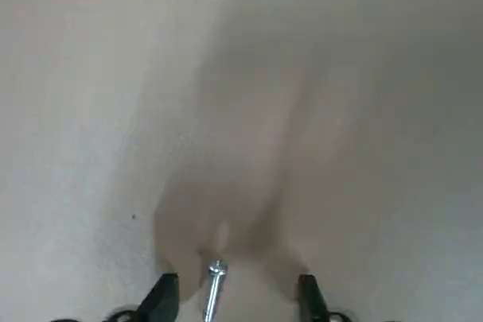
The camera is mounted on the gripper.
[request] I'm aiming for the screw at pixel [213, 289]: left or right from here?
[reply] left
